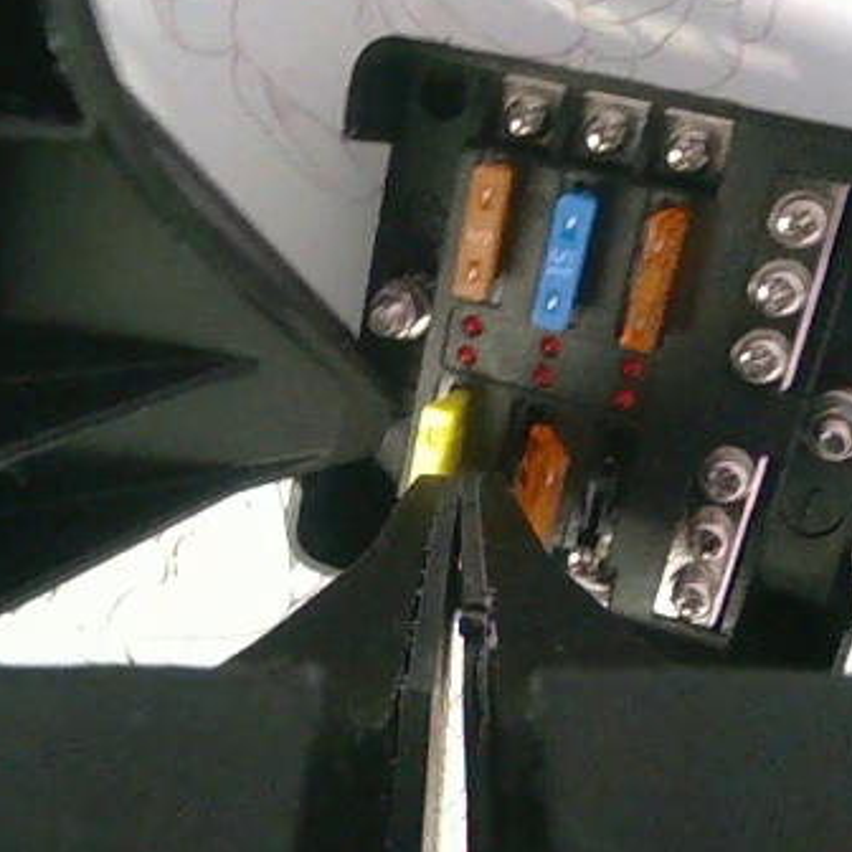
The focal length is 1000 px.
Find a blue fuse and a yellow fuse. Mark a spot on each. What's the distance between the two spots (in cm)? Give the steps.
Blue fuse: at (574, 252), depth ≈ 14.1 cm
Yellow fuse: at (442, 437), depth ≈ 15.2 cm
Difference across the image ≈ 3.3 cm
Depth difference = 15.2 - 14.1 = 1.1 cm
Distance = sqrt(difference across the image^2 + depth difference^2) = sqrt(3.3^2 + 1.1^2) = 3.5 cm
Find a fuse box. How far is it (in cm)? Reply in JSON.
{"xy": [665, 346], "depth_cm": 14.5}
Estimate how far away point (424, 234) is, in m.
0.16
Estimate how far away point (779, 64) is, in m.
0.15
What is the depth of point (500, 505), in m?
0.12
